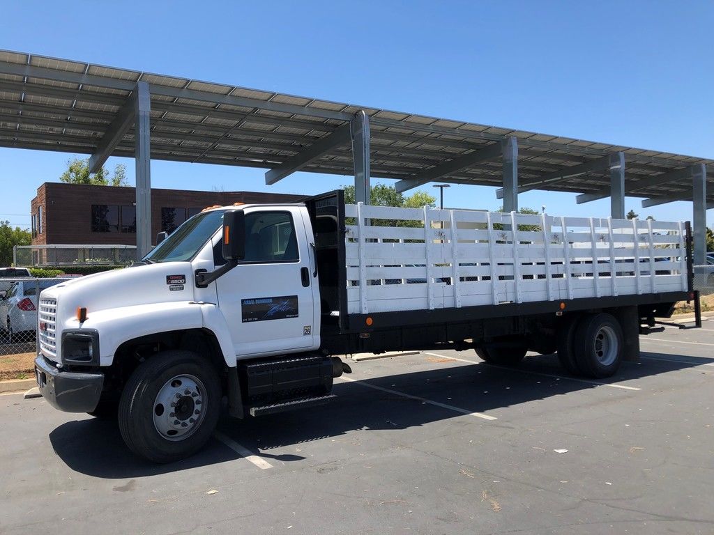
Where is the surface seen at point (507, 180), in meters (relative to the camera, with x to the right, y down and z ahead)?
(5.36, -3.12, 20.03)

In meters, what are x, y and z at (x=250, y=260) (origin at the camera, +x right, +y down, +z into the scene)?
(-1.17, -0.07, 6.21)

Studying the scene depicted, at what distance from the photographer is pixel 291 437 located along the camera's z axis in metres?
6.35

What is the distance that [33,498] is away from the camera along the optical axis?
15.5 feet

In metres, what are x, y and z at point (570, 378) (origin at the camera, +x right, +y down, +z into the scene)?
(3.65, 1.91, 9.62)

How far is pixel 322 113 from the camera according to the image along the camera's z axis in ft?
52.4

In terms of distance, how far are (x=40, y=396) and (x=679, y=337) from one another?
14646mm

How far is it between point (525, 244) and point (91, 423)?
6.44 metres

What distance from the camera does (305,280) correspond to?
650 cm

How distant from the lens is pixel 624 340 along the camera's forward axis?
33.2 ft

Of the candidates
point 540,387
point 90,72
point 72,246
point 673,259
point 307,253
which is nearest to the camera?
point 307,253

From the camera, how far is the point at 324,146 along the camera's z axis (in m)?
18.3

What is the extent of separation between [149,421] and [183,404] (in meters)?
0.36

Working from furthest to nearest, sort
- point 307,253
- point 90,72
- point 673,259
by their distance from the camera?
point 90,72, point 673,259, point 307,253

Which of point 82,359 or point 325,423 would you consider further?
point 325,423

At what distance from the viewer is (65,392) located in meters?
5.25

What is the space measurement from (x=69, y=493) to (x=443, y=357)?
8.64 metres

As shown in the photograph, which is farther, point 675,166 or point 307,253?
point 675,166

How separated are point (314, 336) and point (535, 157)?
18.4 m

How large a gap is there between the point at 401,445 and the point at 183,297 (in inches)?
109

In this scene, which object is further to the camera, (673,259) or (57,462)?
(673,259)

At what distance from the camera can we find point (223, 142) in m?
18.3

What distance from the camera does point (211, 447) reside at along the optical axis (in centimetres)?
603
